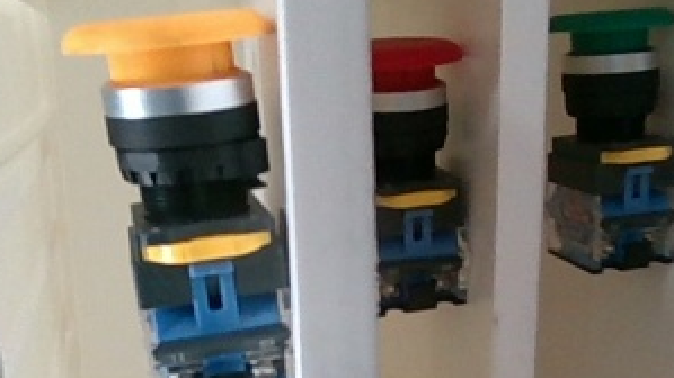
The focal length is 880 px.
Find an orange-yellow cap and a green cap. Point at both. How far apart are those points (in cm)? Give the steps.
Orange-yellow cap: at (176, 48), depth ≈ 15.7 cm
Green cap: at (602, 30), depth ≈ 24.8 cm
Offset across the image ≈ 10.3 cm
Depth offset = 24.8 - 15.7 = 9.1 cm
Total distance = sqrt(offset across the image^2 + depth offset^2) = sqrt(10.3^2 + 9.1^2) = 13.7 cm
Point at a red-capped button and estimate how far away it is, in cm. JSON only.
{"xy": [406, 59], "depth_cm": 23.6}
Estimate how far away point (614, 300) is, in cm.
30.2
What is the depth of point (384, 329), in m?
0.322
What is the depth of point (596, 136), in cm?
26.5
